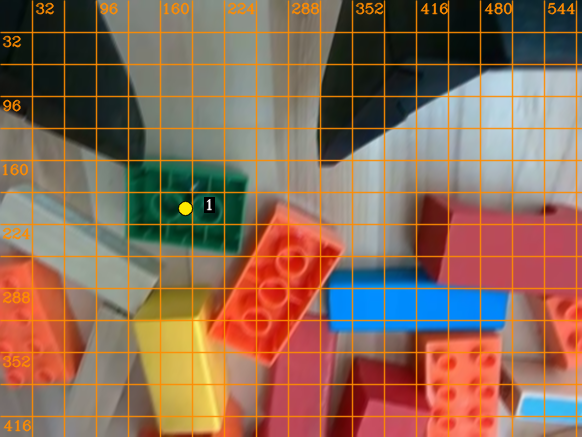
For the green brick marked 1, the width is 1.3 in.
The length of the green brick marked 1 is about 1.9 in.
